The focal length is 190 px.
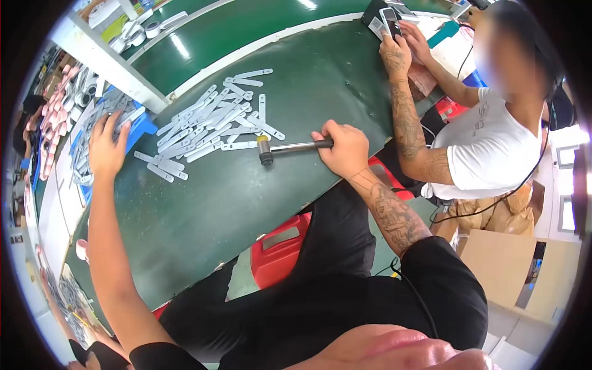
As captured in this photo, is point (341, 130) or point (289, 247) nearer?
point (341, 130)

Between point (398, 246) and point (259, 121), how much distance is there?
40.8 cm

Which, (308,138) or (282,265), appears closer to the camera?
(308,138)

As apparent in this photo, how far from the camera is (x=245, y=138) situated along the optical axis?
391mm

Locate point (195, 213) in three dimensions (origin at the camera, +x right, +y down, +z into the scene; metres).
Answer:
(-0.226, 0.047, 0.376)

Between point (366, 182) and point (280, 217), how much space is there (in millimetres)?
195

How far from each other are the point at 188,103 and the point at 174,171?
16.9 cm

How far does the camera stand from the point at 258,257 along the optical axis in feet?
2.259

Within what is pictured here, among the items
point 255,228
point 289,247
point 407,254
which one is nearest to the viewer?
point 407,254

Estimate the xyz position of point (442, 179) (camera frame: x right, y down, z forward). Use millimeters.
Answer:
(337, -30, 343)

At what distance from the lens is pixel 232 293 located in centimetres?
107.6

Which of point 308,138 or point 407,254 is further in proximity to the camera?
point 308,138

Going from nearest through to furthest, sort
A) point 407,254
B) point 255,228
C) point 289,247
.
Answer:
point 407,254
point 255,228
point 289,247

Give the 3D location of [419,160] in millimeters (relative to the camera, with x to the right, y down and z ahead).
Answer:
(294, -76, 381)

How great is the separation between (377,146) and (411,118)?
0.379ft

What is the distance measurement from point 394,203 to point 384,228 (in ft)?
0.197

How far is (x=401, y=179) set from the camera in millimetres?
679

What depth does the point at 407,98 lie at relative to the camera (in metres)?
0.361

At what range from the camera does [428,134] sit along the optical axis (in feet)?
1.864

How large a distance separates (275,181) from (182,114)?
283mm

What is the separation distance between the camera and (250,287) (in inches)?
40.37

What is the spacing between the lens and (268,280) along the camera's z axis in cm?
58.6

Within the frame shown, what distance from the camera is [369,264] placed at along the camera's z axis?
20.12 inches
